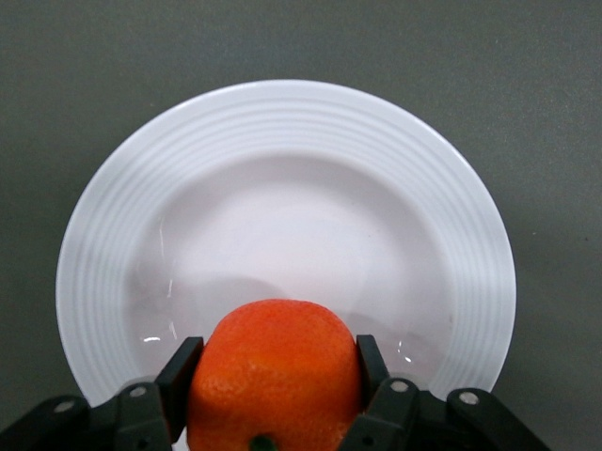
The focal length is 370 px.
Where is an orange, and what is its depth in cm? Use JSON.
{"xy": [275, 385], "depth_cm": 11.7}
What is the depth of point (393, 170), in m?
0.168
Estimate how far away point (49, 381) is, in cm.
21.8
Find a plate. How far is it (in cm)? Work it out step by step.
Location: (275, 188)
Edge pixels: (62, 244), (506, 236)
Size in the image = sqrt((506 - 62)^2 + (244 - 236)^2) = 444 px
Real size ≈ 20.7 cm
Distance from the camera = focal length * real size / size in the image = 370 * 20.7 / 444 = 17.2 cm
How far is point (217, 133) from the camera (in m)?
0.159
